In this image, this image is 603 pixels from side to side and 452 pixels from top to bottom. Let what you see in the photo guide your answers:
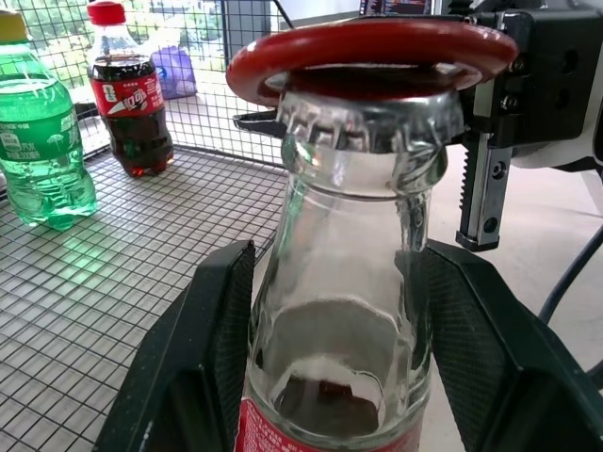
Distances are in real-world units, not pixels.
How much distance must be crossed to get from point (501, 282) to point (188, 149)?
41.2 cm

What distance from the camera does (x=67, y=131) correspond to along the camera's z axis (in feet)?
0.882

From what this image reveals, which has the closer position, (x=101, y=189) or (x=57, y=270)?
(x=57, y=270)

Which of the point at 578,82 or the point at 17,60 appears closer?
the point at 578,82

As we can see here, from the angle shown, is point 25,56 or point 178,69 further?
point 178,69

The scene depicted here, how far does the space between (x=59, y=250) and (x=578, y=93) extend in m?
0.325

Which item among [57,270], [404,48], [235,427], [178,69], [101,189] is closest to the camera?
[404,48]

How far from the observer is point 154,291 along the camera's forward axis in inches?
9.81

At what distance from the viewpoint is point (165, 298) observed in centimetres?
24.5

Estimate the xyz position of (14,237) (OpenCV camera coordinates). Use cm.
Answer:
(-23.0, 0.7, 29.3)

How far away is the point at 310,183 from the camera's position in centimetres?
7.5

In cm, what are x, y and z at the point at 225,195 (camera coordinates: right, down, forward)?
(-7.3, -3.2, 35.3)

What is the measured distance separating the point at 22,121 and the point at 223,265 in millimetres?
249

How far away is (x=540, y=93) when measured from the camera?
4.59 inches

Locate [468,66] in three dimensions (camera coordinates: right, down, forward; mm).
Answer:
(27, -27, 61)

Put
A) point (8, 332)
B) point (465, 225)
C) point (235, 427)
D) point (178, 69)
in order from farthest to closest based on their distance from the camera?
point (178, 69) → point (8, 332) → point (465, 225) → point (235, 427)

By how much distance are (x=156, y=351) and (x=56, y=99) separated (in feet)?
0.893

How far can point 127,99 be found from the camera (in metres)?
0.326

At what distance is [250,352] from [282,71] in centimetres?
6.4

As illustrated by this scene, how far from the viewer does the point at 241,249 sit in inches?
3.74

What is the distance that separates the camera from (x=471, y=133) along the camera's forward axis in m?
0.127

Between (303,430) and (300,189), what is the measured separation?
0.179 ft

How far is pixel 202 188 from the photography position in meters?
0.365
